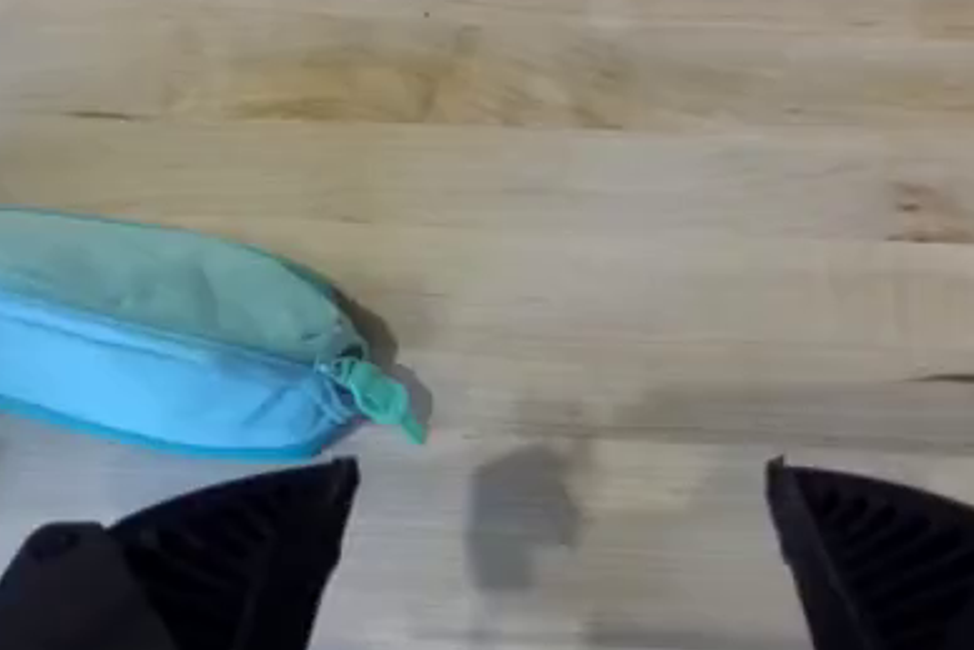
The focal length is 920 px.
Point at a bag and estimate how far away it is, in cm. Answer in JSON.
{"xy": [131, 330], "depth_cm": 32.1}
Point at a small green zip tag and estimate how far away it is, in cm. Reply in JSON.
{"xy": [377, 390], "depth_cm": 36.5}
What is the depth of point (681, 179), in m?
0.40
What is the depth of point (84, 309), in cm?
32.0
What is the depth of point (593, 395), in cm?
39.9
